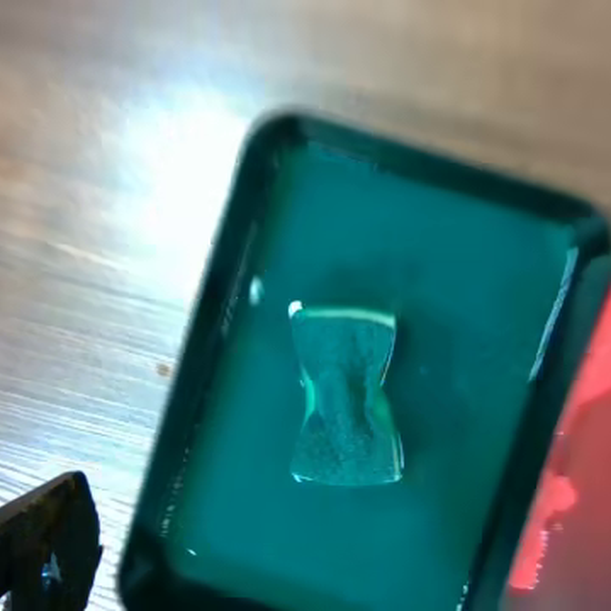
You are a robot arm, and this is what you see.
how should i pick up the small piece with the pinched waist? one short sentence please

grip it gently across its narrow middle, since it looks smooth and could slip.

Is the gap between the fingertips and the green tray near <374, 552> smaller than 0.6m? Write 1 for yes and 0 for no.

1

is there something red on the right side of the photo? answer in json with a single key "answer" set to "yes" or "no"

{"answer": "yes"}

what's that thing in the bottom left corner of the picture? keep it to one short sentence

it's a dark, blocky tip, probably part of the gripper.

